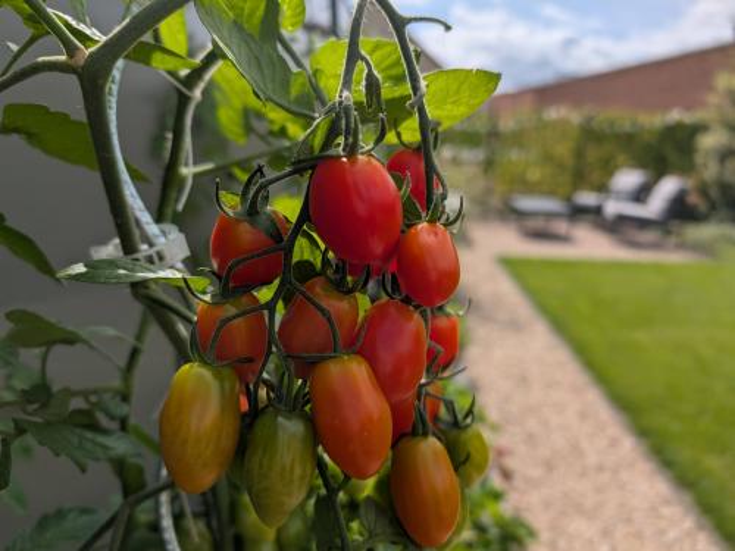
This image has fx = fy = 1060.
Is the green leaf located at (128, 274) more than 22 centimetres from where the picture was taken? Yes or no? Yes.
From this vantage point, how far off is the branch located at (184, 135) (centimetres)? 46.9 centimetres.
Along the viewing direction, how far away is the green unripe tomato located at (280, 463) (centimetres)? 34.5 centimetres.
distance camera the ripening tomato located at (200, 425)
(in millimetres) 340 millimetres.
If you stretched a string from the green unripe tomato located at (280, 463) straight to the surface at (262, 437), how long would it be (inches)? 0.4 inches.
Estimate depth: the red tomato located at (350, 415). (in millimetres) 341 millimetres.
